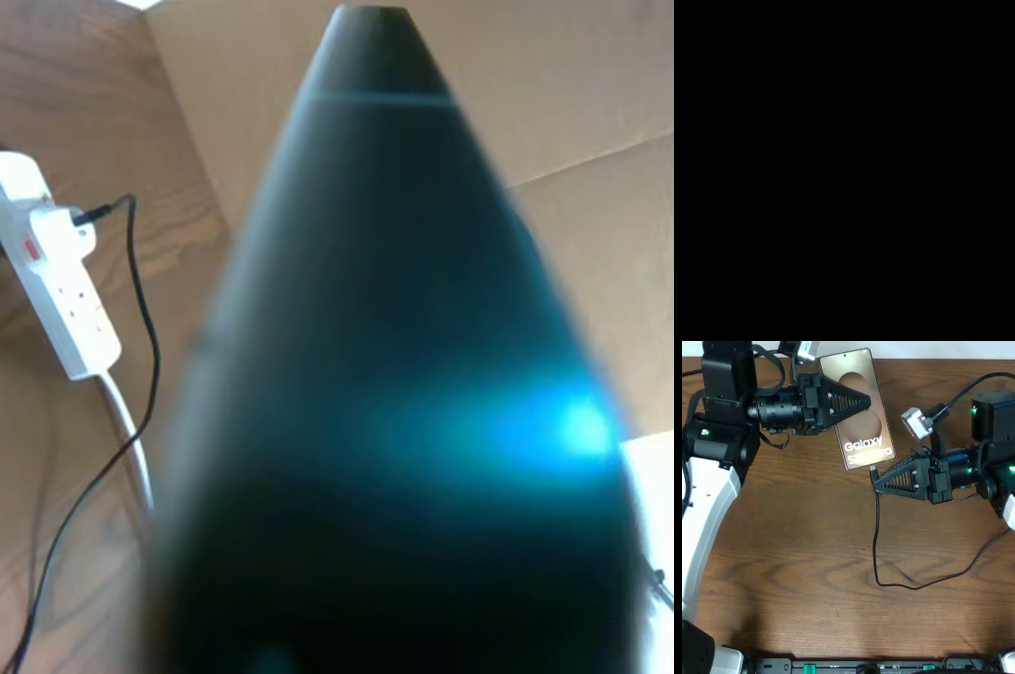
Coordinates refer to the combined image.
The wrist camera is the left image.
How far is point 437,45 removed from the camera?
79.6 cm

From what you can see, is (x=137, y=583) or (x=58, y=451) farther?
(x=137, y=583)

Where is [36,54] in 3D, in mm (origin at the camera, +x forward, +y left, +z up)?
(642, 315, 296)

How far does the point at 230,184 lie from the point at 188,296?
0.233 metres

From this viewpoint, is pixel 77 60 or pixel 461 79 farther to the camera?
pixel 461 79

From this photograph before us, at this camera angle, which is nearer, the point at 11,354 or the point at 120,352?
the point at 11,354

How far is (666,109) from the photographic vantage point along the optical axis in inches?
29.27

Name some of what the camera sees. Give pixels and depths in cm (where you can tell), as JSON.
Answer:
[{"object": "black cable", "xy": [49, 560]}, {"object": "cardboard wall", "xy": [650, 245], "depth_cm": 79.7}, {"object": "white socket", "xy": [53, 287], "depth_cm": 53.9}]

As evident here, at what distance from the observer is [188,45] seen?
2.905ft

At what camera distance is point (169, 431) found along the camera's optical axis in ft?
2.235

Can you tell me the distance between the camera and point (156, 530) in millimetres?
616

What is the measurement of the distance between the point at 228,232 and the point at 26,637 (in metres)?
0.639

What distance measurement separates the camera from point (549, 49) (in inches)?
29.92

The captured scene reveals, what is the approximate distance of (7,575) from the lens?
455 millimetres

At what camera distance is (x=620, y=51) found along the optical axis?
0.738 m

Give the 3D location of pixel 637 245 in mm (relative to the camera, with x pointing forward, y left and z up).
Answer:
(802, -403, 122)

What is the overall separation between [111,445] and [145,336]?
0.142m

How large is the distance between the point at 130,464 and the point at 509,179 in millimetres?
598
